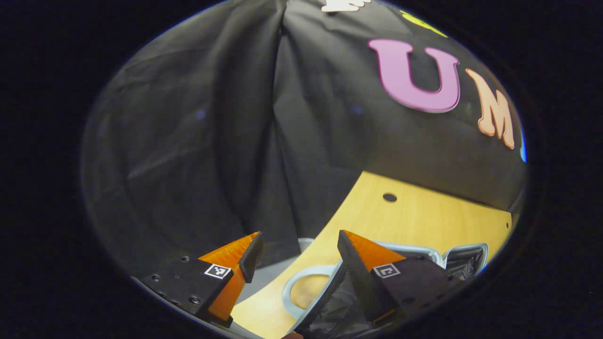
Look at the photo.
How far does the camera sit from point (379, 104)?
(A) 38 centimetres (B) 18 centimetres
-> (A)
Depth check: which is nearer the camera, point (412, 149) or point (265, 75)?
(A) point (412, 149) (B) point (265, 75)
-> (A)
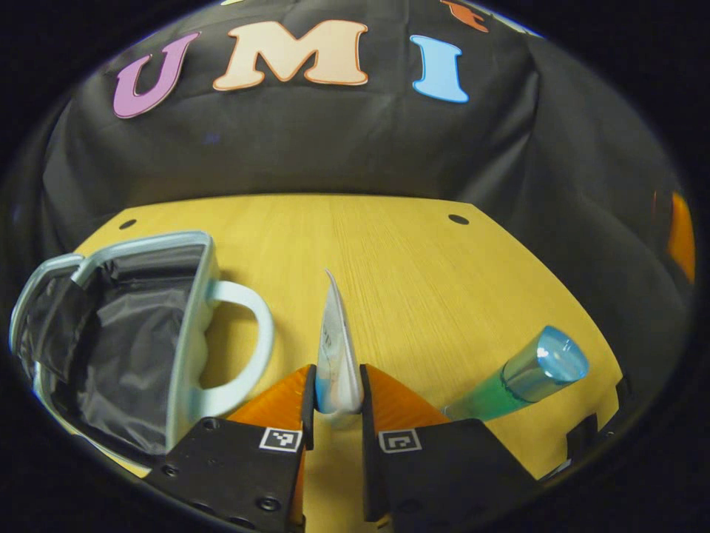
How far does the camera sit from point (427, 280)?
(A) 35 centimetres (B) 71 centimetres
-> (A)
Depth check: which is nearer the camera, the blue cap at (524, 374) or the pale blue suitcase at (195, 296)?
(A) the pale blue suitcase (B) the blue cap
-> (B)
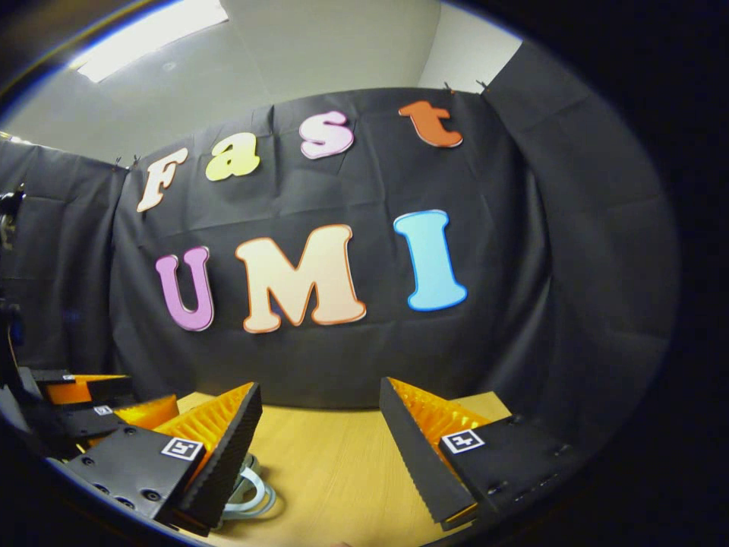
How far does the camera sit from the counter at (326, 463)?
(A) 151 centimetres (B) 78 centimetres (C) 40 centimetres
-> (C)
